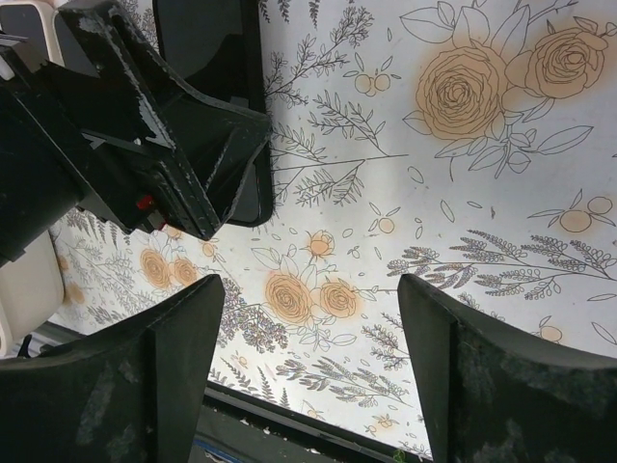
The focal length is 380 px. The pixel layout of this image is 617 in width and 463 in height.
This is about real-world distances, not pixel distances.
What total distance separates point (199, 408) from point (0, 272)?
0.375m

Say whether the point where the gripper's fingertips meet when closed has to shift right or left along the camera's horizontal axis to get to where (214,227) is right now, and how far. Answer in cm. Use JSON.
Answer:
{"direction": "left", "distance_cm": 4.4}

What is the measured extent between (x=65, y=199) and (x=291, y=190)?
0.408 feet

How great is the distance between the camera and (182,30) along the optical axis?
0.759 ft

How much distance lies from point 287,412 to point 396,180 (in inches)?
8.84

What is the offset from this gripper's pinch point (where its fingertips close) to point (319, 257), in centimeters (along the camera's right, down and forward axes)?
(0.6, -0.5, 9.8)

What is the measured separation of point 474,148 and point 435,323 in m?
0.107

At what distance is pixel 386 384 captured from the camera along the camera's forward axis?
0.255 metres

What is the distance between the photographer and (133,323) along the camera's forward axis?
9.4cm

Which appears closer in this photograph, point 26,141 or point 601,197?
point 26,141

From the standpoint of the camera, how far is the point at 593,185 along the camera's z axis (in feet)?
0.525

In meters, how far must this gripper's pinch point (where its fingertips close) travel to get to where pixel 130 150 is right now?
0.089

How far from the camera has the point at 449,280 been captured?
0.679 feet

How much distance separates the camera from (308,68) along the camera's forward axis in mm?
207

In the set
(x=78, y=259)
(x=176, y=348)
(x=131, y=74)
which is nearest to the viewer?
(x=176, y=348)

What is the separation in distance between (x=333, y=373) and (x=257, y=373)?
7.9cm

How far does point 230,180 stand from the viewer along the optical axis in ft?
0.647

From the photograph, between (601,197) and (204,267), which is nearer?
(601,197)

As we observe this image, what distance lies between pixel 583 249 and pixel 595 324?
3.9 cm

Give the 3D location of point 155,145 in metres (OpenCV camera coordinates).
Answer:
(-0.061, -0.035, 0.147)

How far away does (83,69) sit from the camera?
28.8 centimetres

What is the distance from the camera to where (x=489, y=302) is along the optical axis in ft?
0.656

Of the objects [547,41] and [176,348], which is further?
[547,41]

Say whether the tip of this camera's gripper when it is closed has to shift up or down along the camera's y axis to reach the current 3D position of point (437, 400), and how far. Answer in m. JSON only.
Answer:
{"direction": "down", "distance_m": 0.027}

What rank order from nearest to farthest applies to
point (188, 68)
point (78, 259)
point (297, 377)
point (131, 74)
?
1. point (131, 74)
2. point (188, 68)
3. point (297, 377)
4. point (78, 259)

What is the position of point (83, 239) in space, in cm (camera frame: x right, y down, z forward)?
(-24.3, 0.4, 39.7)

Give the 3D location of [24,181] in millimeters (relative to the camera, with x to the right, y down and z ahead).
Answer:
(-108, -20, 140)
